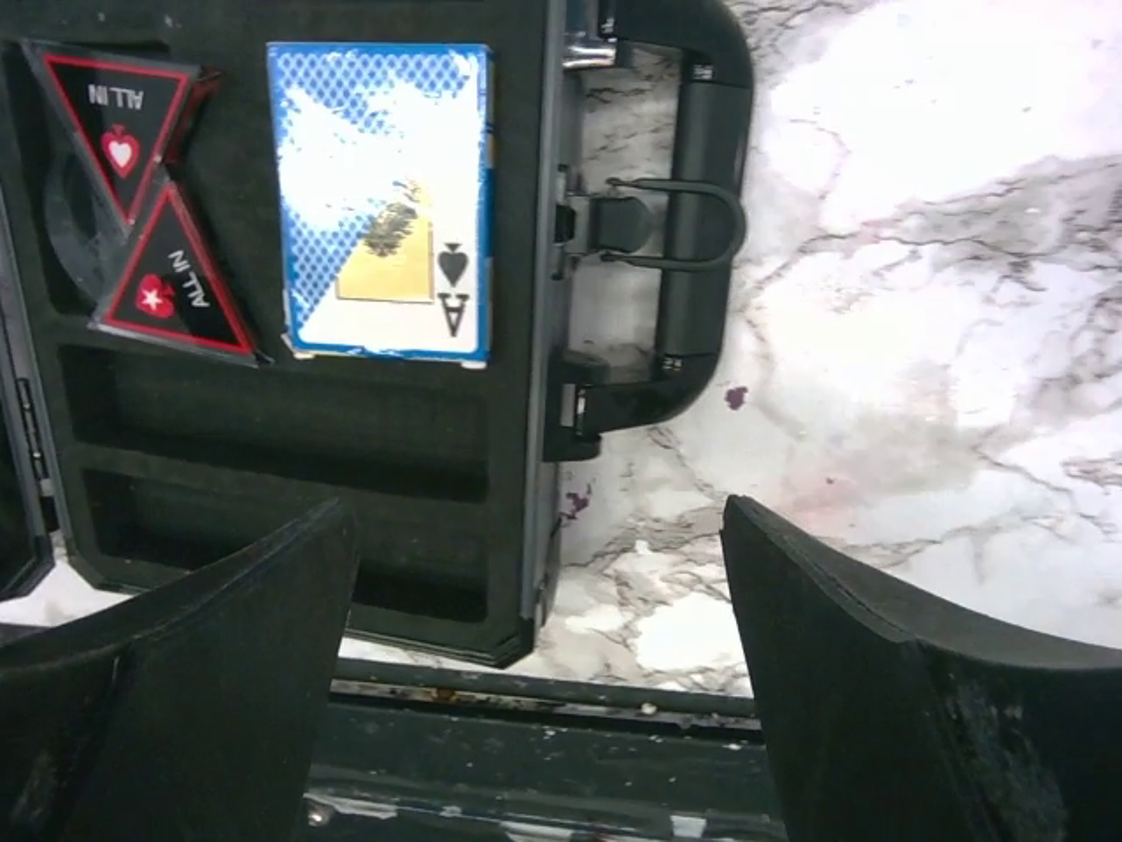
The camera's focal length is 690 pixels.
Which is at a greater distance from the camera, the case or the blue-faced card deck?
The case
To pick up the blue-faced card deck, how wide is it across? Measure in m.
Approximately 0.065 m
What is the Euclidean distance between the blue-faced card deck at [379, 123] and the case at [169, 456]? Measure in m.
Approximately 0.158 m
